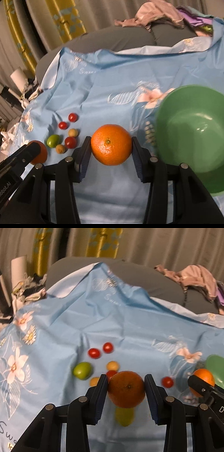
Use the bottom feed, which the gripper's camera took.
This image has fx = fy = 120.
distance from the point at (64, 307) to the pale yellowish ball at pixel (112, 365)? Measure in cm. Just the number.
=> 30.7
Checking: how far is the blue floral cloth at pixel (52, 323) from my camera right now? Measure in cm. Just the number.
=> 34.4
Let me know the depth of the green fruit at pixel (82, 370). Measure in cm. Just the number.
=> 22.2
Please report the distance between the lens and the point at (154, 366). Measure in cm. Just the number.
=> 28.5
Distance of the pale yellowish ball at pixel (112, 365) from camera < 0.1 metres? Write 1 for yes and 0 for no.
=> 0
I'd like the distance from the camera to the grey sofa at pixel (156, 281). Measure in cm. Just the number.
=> 50.7
